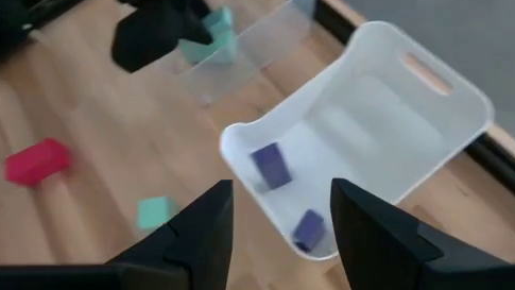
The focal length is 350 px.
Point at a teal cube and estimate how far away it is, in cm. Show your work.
Pixel: (156, 207)
Opposite edges: (138, 217), (175, 209)
Apparent span = sqrt((175 - 138)^2 + (217 - 209)^2) = 38 px
Real span ≈ 3.7 cm
Depth = focal length * real span / apparent span = 350 * 3.7 / 38 = 34.1 cm
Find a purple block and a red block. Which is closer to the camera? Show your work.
Purple block: at (267, 157), depth ≈ 28.9 cm
Red block: at (43, 159), depth ≈ 39.2 cm
Comparison: 28.9 < 39.2
Closer: purple block
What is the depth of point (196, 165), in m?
0.384
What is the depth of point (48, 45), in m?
0.503
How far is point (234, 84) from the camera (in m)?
0.408
